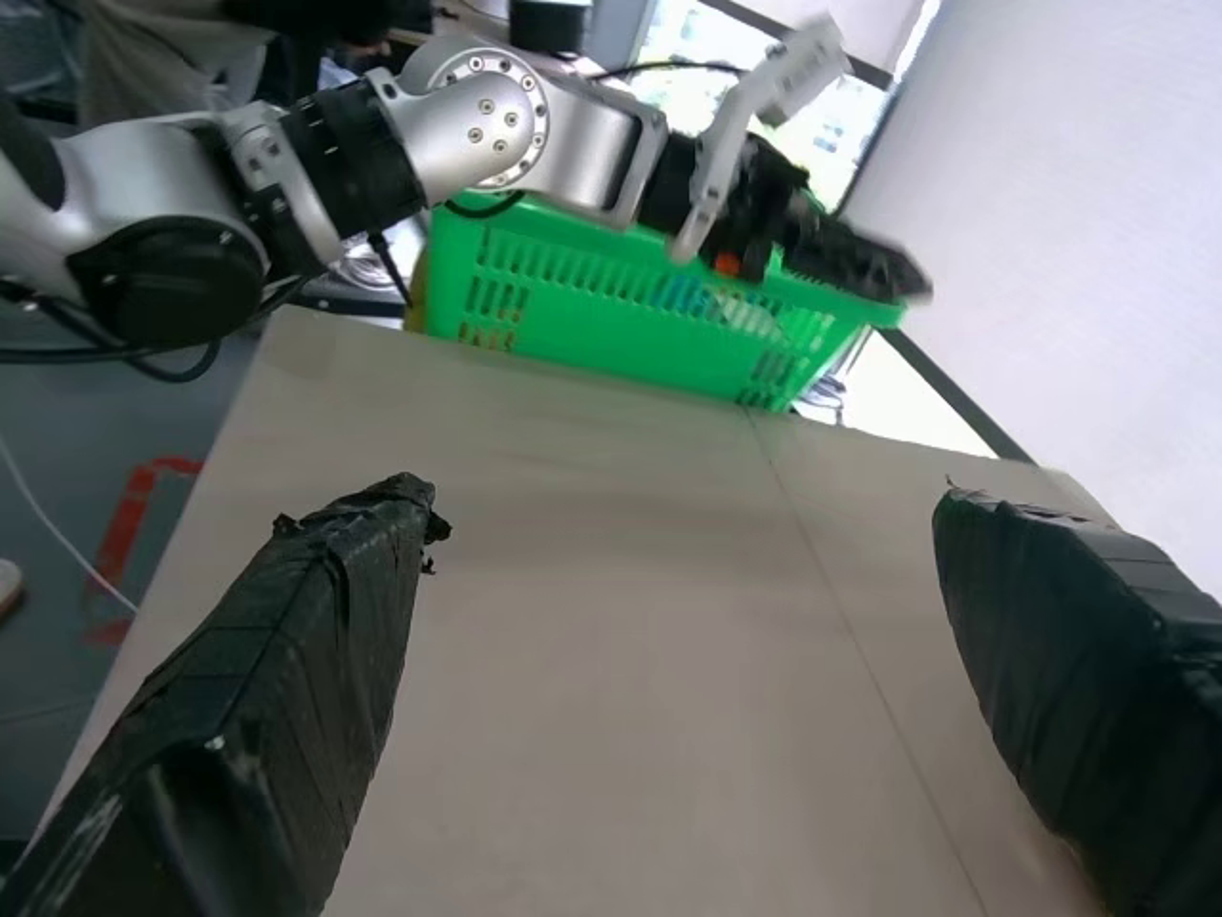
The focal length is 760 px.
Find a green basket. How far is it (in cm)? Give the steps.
Position in the image: (531, 281)
Edge pixels: (429, 258), (841, 349)
Size in the image = sqrt((841 - 429)^2 + (349 - 258)^2) = 422 px
True size: about 31.9 cm
Depth = focal length * true size / size in the image = 760 * 31.9 / 422 = 57.5 cm
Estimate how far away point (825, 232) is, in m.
0.433
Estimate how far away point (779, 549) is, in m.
0.497
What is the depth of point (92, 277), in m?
0.263
